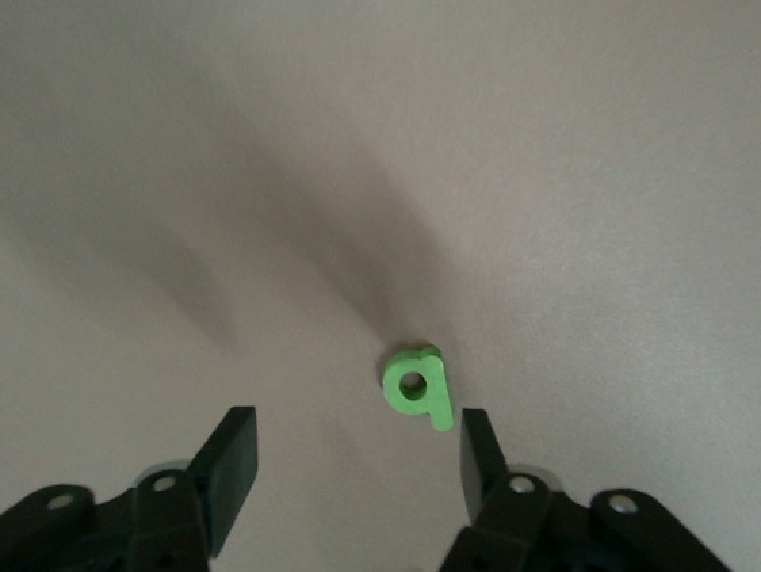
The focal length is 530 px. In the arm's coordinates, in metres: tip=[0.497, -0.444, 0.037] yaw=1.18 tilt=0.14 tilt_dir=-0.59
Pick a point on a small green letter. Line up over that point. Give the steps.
Small green letter: pixel (427, 396)
Going straight down, the gripper lands at: (366, 386)
Gap right in the image: about 0.023 m
Gap up in the image: about -0.001 m
Image right, in the arm's axes = (cos(yaw), sin(yaw)) = (cos(1.18), sin(1.18)) = (0.381, 0.925)
Image up, in the arm's axes = (-sin(yaw), cos(yaw)) = (-0.925, 0.381)
Move = gap right * image right + gap up * image up = 0.023 * (0.381, 0.925) + (-0.001) * (-0.925, 0.381) = (0.010, 0.021) m
Goal = tip + move = (0.497, -0.444) + (0.010, 0.021) = (0.507, -0.423) m
Length of the move = sqrt(0.010^2 + 0.021^2) = 0.023 m
Already lined up (within 0.02 m)? 0.023 >= 0.02, so no
